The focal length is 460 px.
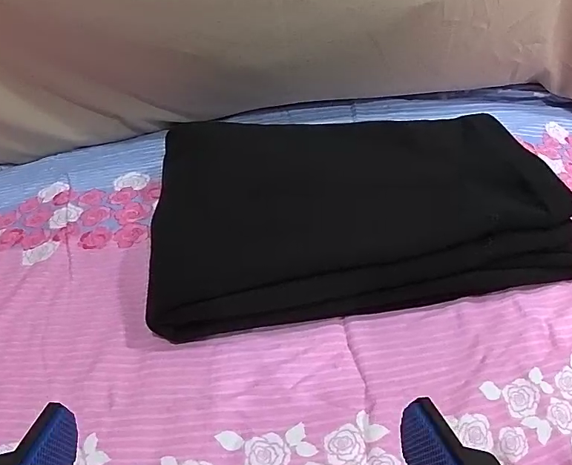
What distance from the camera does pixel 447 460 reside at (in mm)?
85

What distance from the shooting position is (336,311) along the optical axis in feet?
0.898

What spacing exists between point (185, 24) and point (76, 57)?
11.9cm

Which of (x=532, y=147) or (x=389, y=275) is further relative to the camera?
(x=532, y=147)

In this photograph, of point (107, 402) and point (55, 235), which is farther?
point (55, 235)

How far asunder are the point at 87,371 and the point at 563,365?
291mm

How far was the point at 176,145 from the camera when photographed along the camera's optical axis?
400 millimetres

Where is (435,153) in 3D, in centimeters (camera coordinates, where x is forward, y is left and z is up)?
(34.3, -11.6, 6.3)

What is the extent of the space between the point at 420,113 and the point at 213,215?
0.318 meters

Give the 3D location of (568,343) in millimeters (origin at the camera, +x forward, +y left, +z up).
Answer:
(248, -182, -64)

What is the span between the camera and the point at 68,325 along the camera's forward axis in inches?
11.19

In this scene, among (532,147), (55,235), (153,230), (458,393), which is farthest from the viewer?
(532,147)

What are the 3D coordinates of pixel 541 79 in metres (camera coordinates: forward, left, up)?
(0.501, -0.327, 0.202)

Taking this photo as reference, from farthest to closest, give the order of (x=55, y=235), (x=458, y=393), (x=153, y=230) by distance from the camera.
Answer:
(x=55, y=235) > (x=153, y=230) > (x=458, y=393)

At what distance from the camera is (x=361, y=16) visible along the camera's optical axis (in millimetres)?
395

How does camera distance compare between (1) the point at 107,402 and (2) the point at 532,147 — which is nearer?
(1) the point at 107,402

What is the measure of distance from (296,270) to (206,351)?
7.1cm

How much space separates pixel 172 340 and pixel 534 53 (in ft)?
1.628

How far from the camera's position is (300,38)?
1.341 ft

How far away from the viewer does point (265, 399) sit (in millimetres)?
233

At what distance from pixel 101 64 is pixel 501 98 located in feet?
1.565

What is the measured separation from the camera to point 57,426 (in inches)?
3.63

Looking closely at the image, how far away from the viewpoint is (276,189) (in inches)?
12.58
